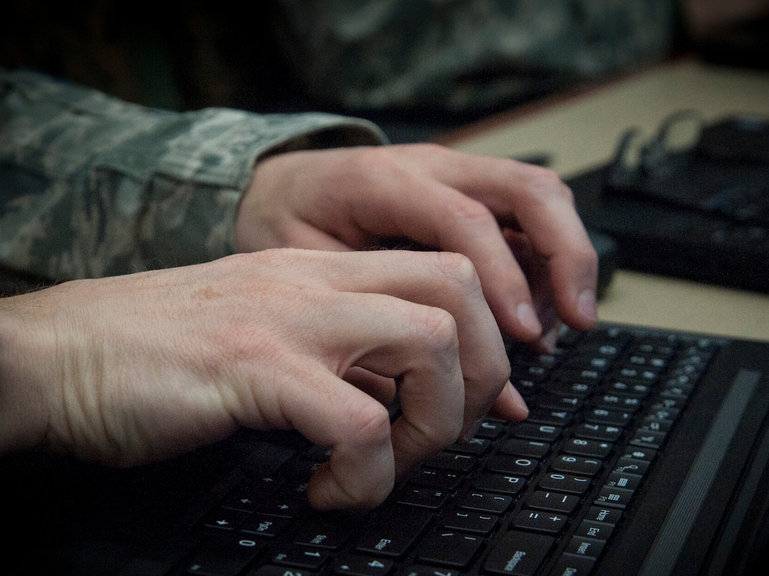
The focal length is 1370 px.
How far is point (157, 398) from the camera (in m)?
0.44
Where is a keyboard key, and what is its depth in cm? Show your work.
Position in the image: (392, 530)
Opposite edges: (356, 547), (431, 512)
Apparent span = √((431 - 356)² + (547 - 512)²) = 83 px
Physical span ≈ 2.6 cm
Distance from the camera = focal length × physical span / apparent span = 1370 × 2.6 / 83 = 42.9 cm
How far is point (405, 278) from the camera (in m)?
0.47
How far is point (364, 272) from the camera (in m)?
0.47
